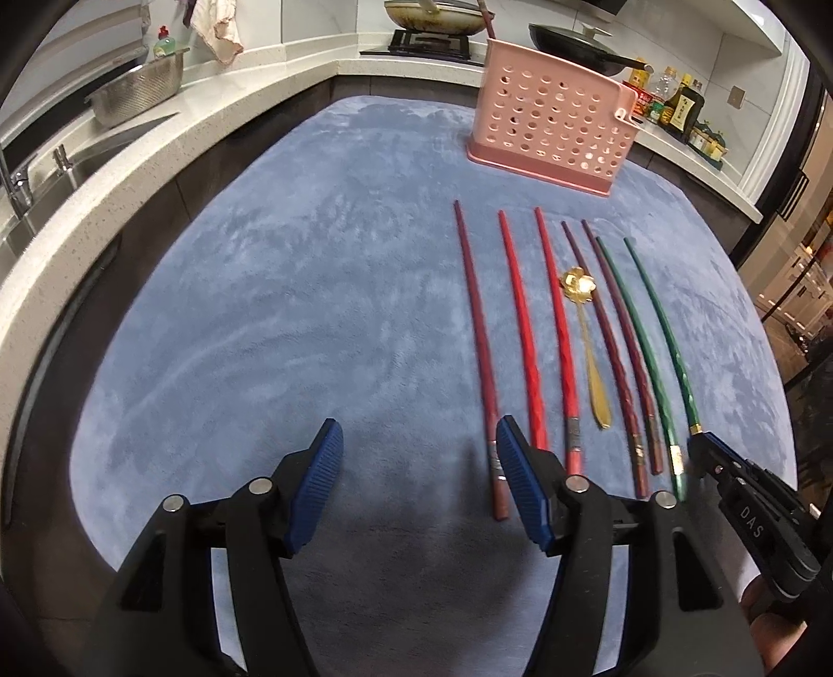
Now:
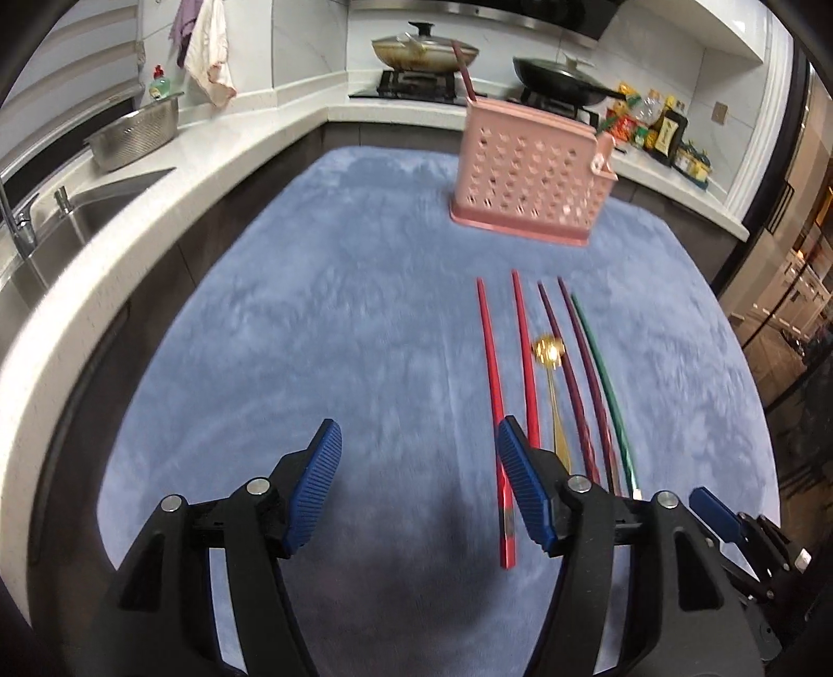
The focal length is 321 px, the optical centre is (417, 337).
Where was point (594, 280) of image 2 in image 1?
[618, 228]
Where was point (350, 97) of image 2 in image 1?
[361, 53]
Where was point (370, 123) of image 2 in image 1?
[382, 78]
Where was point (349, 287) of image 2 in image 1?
[360, 212]
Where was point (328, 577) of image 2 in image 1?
[323, 539]
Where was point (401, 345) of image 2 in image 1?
[417, 268]
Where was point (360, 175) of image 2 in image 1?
[372, 118]
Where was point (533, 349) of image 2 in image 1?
[562, 282]
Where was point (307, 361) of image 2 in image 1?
[309, 283]
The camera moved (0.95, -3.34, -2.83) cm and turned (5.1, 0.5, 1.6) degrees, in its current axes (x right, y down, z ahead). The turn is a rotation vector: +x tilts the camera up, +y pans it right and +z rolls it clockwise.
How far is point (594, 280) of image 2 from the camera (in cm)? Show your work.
Match in image 1: (618, 228)
Lens distortion: too large to triangulate
Depth by eye ≈ 32.1 cm
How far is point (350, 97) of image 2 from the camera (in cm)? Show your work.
Match in image 1: (361, 53)
Lens distortion: too large to triangulate
Depth by eye ≈ 63.6 cm
